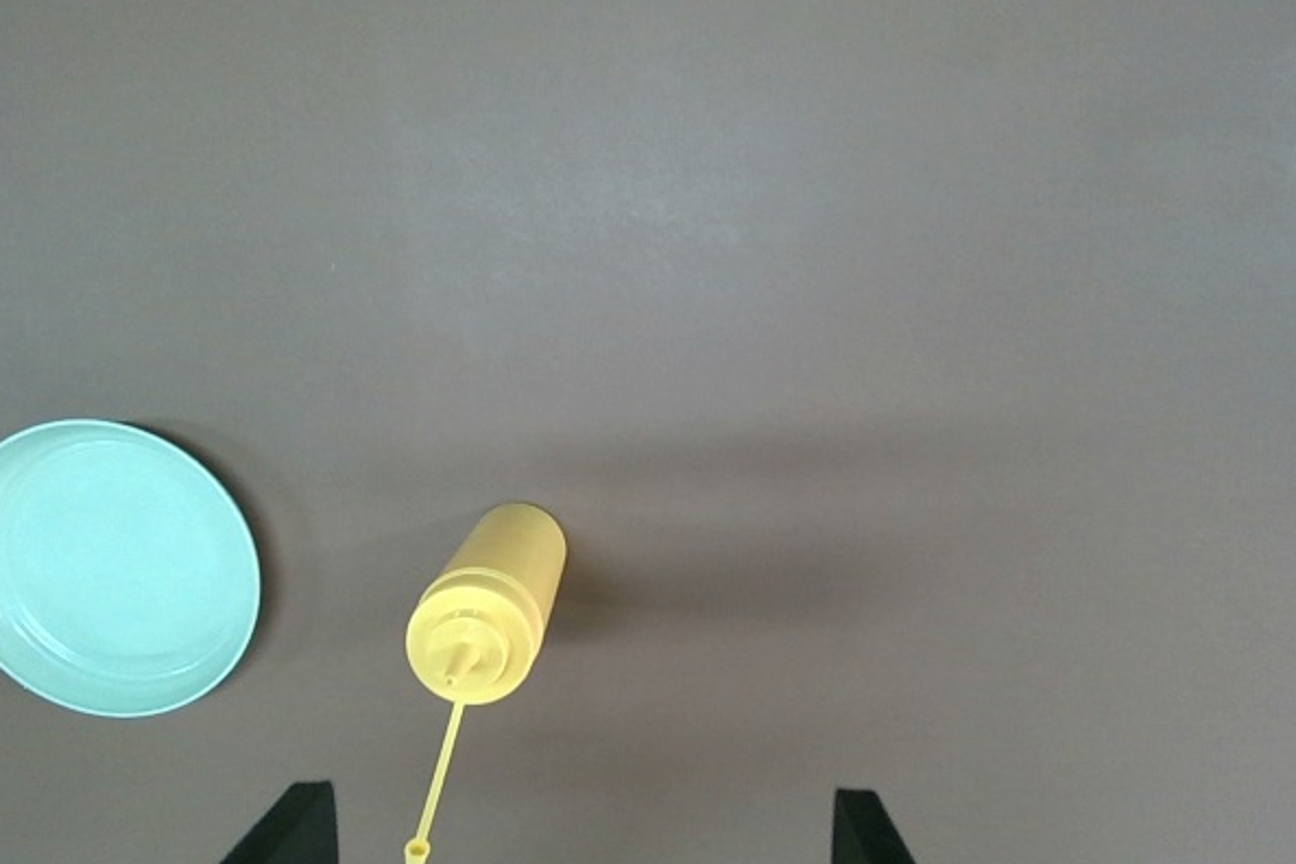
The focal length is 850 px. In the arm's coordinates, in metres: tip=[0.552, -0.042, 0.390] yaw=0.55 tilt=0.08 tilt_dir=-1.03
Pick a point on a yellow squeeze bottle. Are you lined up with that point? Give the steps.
Yellow squeeze bottle: pixel (476, 627)
Going straight down, the gripper lands at: (626, 476)
Gap right in the image ~ -0.067 m
Gap up in the image ~ -0.042 m
Image right, in the arm's axes = (cos(yaw), sin(yaw)) = (cos(0.55), sin(0.55)) = (0.853, 0.523)
Image up, in the arm's axes = (-sin(yaw), cos(yaw)) = (-0.523, 0.853)
Move = gap right * image right + gap up * image up = -0.067 * (0.853, 0.523) + (-0.042) * (-0.523, 0.853) = (-0.035, -0.071) m
New position = tip + move = (0.552, -0.042) + (-0.035, -0.071) = (0.517, -0.113) m
Distance to move = sqrt((-0.035)**2 + (-0.071)**2) = 0.079 m
Lined up (within 0.02 m)? 0.079 >= 0.02, so no
